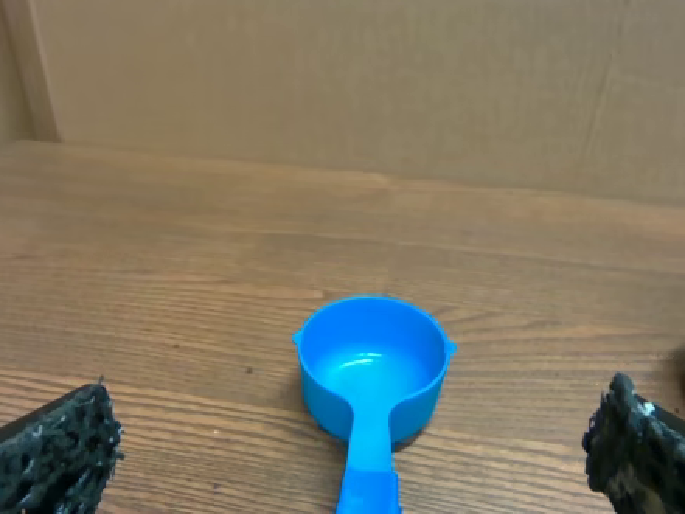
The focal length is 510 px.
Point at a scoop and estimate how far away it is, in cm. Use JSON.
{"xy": [375, 348], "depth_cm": 33.6}
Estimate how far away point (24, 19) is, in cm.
60.1
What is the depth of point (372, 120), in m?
0.600
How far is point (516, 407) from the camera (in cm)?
31.5
